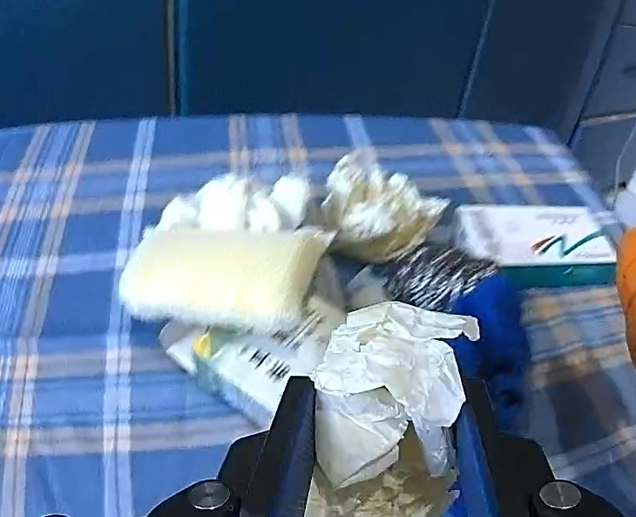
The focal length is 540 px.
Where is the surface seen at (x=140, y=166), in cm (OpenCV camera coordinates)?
(-11.8, -6.0, 33.8)

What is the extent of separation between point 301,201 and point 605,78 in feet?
3.363

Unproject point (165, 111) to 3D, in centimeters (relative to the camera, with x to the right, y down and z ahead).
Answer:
(-18.2, -17.0, 59.8)

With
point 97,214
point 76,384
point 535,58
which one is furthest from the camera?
point 535,58

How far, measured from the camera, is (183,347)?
22.1cm

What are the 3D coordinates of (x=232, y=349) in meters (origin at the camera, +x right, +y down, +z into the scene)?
(-0.034, 0.035, 0.207)

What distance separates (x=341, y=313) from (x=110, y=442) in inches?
4.46

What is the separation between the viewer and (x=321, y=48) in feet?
2.104

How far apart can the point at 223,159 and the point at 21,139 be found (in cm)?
16.5

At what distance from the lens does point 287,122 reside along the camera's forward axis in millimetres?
386

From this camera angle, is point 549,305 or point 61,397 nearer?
point 61,397

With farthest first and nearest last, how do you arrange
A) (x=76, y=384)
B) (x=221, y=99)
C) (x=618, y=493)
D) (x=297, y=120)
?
(x=221, y=99)
(x=297, y=120)
(x=76, y=384)
(x=618, y=493)

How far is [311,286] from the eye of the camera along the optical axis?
0.684 feet

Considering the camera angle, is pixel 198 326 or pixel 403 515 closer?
pixel 403 515

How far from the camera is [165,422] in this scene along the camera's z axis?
212mm

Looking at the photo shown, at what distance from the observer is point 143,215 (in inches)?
11.93

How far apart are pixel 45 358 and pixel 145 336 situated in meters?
0.051

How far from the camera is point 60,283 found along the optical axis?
261 millimetres

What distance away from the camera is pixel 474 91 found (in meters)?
0.826

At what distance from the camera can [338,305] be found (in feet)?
0.814

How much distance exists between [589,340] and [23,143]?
1.302ft

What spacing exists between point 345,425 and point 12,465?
164 mm

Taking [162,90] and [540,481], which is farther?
[162,90]
